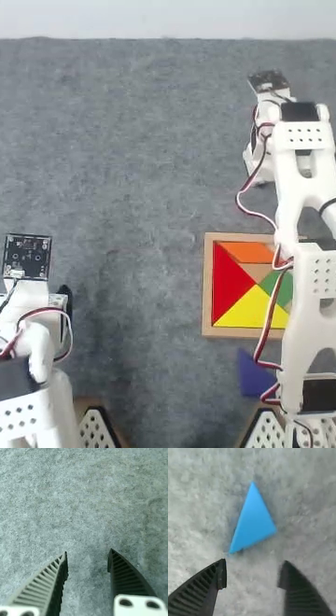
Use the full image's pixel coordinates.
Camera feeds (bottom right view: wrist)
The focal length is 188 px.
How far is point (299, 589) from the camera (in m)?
0.099
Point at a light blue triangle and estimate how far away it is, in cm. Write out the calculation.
Pixel: (253, 521)
Edge pixels: (239, 517), (276, 529)
Apparent size = √((276 − 239)² + (529 − 517)²) = 39 px
Physical size ≈ 2.4 cm
Depth = focal length × physical size ÷ apparent size = 188 × 2.4 ÷ 39 = 11.6 cm
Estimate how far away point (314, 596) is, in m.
0.094
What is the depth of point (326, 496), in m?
0.121
